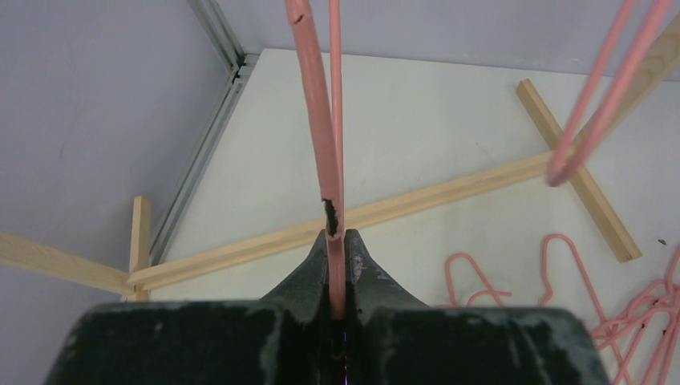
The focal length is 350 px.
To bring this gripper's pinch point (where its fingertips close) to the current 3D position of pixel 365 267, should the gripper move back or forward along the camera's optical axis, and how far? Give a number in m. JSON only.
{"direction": "back", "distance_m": 0.050}

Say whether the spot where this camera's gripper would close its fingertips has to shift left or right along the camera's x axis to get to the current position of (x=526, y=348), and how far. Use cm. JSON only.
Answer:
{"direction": "right", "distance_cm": 1.8}

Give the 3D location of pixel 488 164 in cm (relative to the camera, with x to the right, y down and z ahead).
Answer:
(19.6, -4.1, 47.4)

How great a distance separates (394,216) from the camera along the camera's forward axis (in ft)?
1.486

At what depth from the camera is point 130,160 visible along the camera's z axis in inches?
19.34

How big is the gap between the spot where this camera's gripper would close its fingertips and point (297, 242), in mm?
312

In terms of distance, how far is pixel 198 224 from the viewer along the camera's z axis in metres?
0.500

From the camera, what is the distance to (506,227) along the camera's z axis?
433mm

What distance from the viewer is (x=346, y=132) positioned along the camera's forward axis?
1.737 ft

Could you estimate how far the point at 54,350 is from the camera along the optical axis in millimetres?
439

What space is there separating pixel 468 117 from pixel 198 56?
1.485 ft

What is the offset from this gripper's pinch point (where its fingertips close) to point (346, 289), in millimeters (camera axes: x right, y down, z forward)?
(2, 6, -61)

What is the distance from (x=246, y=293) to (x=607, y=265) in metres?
0.436

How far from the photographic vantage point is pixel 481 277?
41.2cm

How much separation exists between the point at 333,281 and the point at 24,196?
0.448 metres

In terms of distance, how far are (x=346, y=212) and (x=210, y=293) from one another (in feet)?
0.688

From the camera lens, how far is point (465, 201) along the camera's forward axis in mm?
455

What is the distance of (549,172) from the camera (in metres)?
0.446

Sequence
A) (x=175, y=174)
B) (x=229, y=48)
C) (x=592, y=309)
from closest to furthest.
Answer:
(x=592, y=309)
(x=175, y=174)
(x=229, y=48)

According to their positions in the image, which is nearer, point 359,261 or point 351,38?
point 359,261

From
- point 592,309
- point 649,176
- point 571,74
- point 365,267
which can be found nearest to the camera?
point 365,267

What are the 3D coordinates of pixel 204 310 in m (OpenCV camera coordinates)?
(-0.014, 0.011, 0.033)

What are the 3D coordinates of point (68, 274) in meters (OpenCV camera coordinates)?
(-0.289, 0.084, 0.358)

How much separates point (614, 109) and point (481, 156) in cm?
16.4

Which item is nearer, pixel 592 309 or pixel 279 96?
pixel 592 309

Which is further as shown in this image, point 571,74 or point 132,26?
point 571,74

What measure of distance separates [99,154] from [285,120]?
25.7 cm
